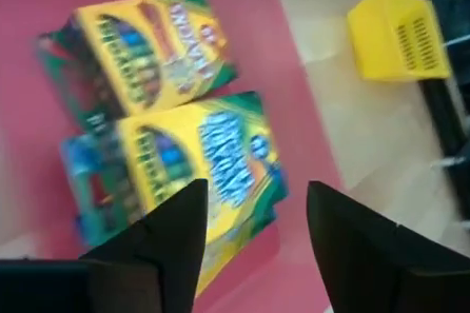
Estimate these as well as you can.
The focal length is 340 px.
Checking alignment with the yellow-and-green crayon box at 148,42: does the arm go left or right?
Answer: Left
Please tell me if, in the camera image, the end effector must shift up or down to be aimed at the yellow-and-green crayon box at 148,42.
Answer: Up
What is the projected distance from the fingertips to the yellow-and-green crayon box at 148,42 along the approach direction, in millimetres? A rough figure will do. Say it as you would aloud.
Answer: One hundred fifteen millimetres
